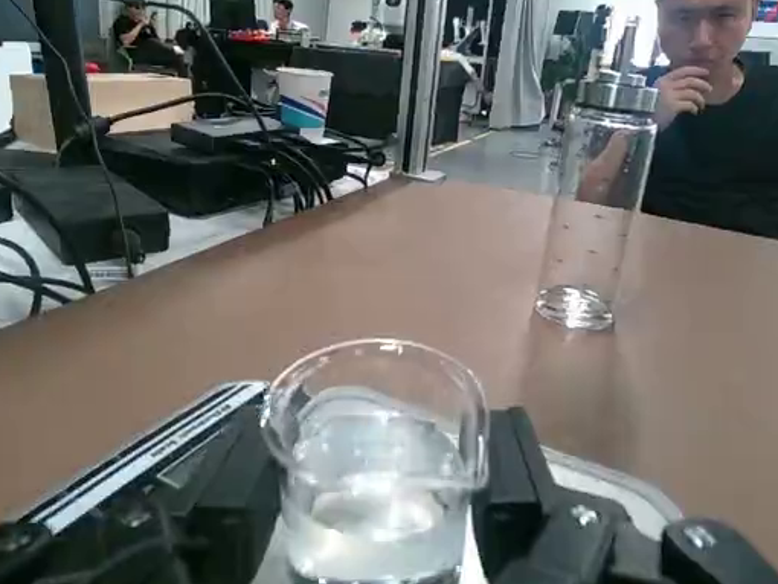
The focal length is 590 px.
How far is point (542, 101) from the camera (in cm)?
650.1
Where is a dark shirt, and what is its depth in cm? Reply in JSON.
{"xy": [732, 166], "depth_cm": 116.0}
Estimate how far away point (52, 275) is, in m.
0.429
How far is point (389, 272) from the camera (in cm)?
48.0
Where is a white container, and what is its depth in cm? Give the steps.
Position in the image: (305, 87)
Edge pixels: (298, 126), (305, 69)
Span in pixels = sqrt((305 - 298)^2 + (126 - 69)^2) = 57 px
True span ≈ 7.0 cm
Depth = focal length * true span / span in pixels = 590 * 7.0 / 57 = 72.5 cm
